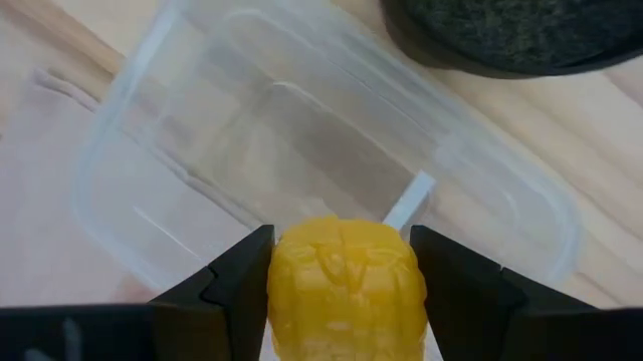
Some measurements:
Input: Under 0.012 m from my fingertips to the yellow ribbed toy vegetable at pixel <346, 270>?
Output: no
